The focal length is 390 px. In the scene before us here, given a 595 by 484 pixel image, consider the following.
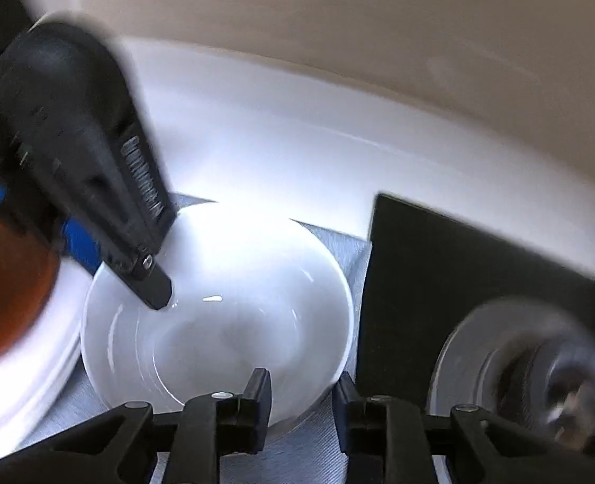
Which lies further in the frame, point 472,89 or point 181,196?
point 472,89

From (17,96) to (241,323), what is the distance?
14.1cm

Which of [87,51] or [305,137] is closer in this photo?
[87,51]

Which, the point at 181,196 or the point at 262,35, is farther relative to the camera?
the point at 262,35

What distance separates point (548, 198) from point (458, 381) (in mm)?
255

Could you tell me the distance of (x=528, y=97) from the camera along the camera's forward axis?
0.31m

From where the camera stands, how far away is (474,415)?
0.255ft

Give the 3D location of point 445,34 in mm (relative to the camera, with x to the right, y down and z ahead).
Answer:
(126, -184, 296)

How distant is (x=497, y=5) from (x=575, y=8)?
74 millimetres

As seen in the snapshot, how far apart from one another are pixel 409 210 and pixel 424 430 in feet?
0.88

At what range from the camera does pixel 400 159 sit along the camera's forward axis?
371 mm

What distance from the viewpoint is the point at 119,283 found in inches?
6.62

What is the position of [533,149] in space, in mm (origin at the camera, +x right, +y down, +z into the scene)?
(237, -101, 347)

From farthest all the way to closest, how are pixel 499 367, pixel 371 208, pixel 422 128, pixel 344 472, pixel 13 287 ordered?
1. pixel 422 128
2. pixel 371 208
3. pixel 499 367
4. pixel 13 287
5. pixel 344 472

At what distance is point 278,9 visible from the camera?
316 millimetres

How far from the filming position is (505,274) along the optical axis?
30.0 cm

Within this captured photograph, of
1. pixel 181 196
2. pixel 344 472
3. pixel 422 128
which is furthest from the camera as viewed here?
pixel 422 128

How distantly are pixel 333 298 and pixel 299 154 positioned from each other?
8.20 inches

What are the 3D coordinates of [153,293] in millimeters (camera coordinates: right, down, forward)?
(-65, 22, 171)

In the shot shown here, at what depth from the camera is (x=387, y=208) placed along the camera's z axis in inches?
12.70

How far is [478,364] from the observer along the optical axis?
239 millimetres

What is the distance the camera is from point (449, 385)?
22.7cm

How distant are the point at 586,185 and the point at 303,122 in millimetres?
313
